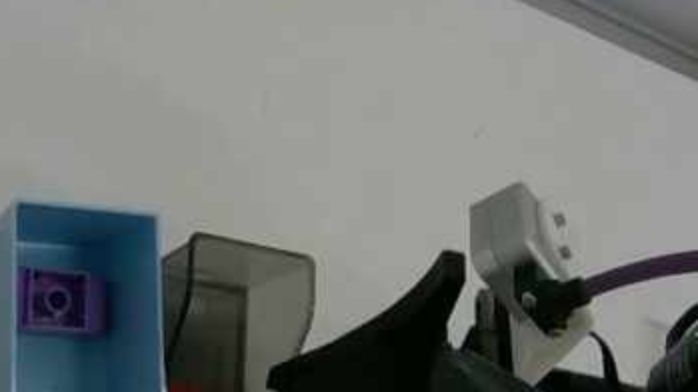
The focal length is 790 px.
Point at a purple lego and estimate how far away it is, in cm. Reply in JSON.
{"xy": [59, 301], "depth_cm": 41.3}
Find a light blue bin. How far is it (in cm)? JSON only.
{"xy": [111, 367], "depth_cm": 42.0}
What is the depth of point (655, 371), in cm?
31.9
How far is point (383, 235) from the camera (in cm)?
56.9
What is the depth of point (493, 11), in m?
0.698
